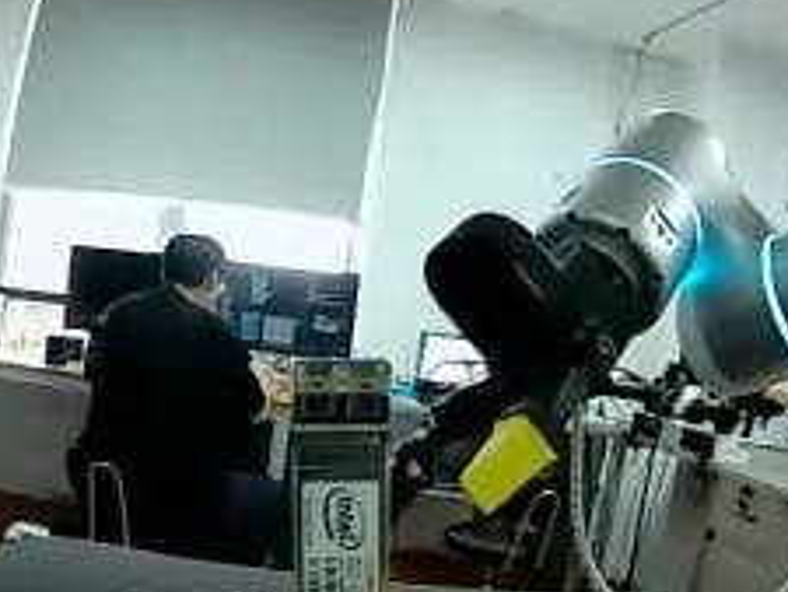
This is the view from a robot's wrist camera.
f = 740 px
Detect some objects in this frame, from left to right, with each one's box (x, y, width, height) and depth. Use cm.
1. computer monitor: [63, 245, 98, 84], 277.6 cm
2. computer monitor: [221, 263, 136, 94], 288.0 cm
3. computer monitor: [413, 329, 74, 63], 285.8 cm

